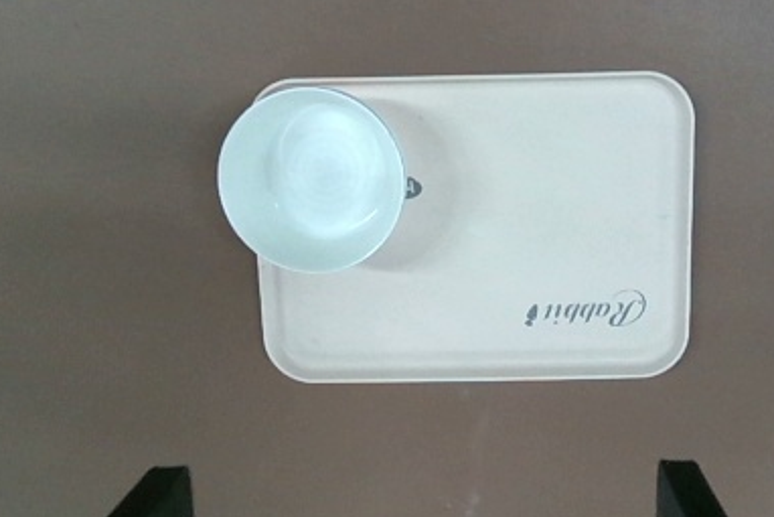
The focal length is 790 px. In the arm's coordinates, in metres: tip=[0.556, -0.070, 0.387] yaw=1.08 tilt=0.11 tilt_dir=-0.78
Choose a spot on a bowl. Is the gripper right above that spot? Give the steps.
Bowl: at (313, 175)
Where the gripper would land: (481, 159)
Gap right in the image ≈ -0.114 m
Gap up in the image ≈ -0.005 m
Image right, in the arm's axes = (cos(yaw), sin(yaw)) = (cos(1.08), sin(1.08)) = (0.471, 0.882)
Image up, in the arm's axes = (-sin(yaw), cos(yaw)) = (-0.882, 0.471)
Move = gap right · image right + gap up · image up = -0.114 · (0.471, 0.882) + (-0.005) · (-0.882, 0.471) = (-0.049, -0.103) m
Target = tip + move = (0.556, -0.070) + (-0.049, -0.103) = (0.507, -0.173) m
Length of the move = √((-0.049)² + (-0.103)²) = 0.114 m
Lined up (within 0.02 m)? 0.114 ≥ 0.02, so no
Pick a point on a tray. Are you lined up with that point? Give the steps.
Tray: at (533, 232)
Where the gripper would land: (481, 159)
Gap right in the image ≈ 0.036 m
Gap up in the image ≈ -0.053 m
Image right, in the arm's axes = (cos(yaw), sin(yaw)) = (cos(1.08), sin(1.08)) = (0.471, 0.882)
Image up, in the arm's axes = (-sin(yaw), cos(yaw)) = (-0.882, 0.471)
Move = gap right · image right + gap up · image up = 0.036 · (0.471, 0.882) + (-0.053) · (-0.882, 0.471) = (0.064, 0.007) m
Target = tip + move = (0.556, -0.070) + (0.064, 0.007) = (0.620, -0.063) m
Length of the move = √(0.064² + 0.007²) = 0.064 m
Lined up (within 0.02 m)? 0.064 ≥ 0.02, so no
